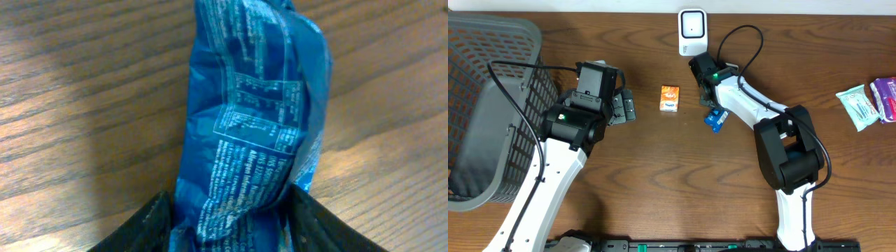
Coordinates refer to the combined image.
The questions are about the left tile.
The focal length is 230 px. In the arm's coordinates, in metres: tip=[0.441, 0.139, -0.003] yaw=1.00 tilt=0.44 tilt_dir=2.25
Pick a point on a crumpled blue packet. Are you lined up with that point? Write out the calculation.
Crumpled blue packet: pixel (252, 126)
Spot straight below the gripper: (221, 208)
Offset right in the image ≈ 0.007 m
Offset up in the image ≈ 0.034 m
Image right, in the arm's axes = (cos(yaw), sin(yaw)) = (cos(1.00), sin(1.00)) = (0.540, 0.841)
Image up, in the arm's axes = (-sin(yaw), cos(yaw)) = (-0.841, 0.540)
Move = offset right × image right + offset up × image up = 0.007 × (0.540, 0.841) + 0.034 × (-0.841, 0.540) = (-0.025, 0.024) m
Goal = tip + move = (0.441, 0.139) + (-0.025, 0.024) = (0.416, 0.163) m
Distance to move = √((-0.025)² + 0.024²) = 0.035 m
Lined up (within 0.02 m)? 0.035 ≥ 0.02, so no
